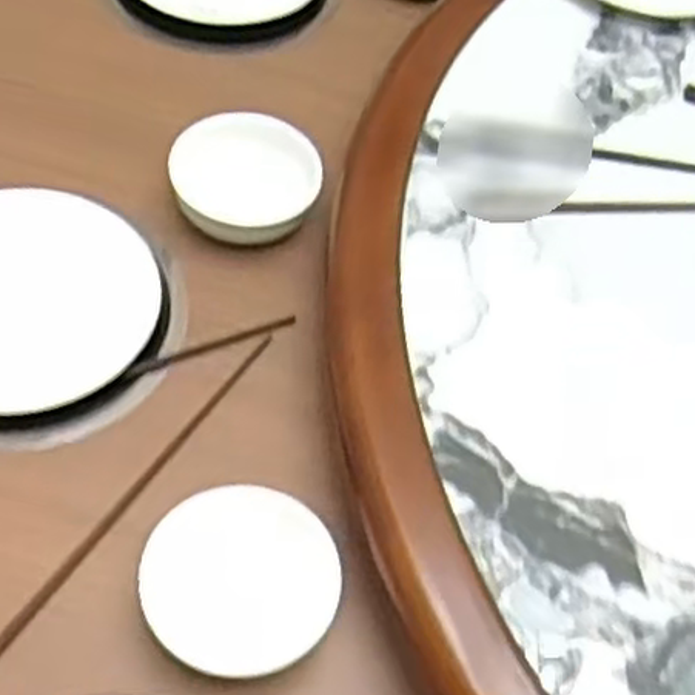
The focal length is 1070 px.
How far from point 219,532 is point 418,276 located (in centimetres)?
22.2

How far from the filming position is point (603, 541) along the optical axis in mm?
627

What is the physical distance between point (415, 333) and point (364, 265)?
6.1 cm

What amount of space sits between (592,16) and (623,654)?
1.836 ft

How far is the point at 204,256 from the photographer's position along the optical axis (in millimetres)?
803

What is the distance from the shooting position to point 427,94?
819 mm

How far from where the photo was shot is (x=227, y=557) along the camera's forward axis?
2.035ft

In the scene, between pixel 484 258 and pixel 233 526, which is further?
pixel 484 258

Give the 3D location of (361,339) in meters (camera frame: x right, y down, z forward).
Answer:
(0.009, -0.005, 0.680)

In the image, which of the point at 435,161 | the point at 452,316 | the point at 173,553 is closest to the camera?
the point at 173,553

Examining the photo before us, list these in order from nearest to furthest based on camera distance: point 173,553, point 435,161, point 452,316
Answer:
point 173,553, point 452,316, point 435,161

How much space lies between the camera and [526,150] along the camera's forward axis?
797mm

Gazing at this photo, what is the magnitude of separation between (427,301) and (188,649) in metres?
0.271

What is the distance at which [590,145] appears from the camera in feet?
2.625

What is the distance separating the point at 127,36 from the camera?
920 mm

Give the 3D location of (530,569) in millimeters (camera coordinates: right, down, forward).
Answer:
(105, 127, 609)

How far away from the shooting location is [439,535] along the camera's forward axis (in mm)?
619

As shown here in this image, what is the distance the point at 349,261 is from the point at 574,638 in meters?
0.285

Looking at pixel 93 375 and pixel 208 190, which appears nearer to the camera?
pixel 93 375

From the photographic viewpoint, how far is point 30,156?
0.825 meters

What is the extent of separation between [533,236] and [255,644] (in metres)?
0.346

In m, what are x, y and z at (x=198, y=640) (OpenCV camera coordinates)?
(-0.083, 0.164, 0.599)

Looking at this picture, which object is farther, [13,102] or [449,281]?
[13,102]
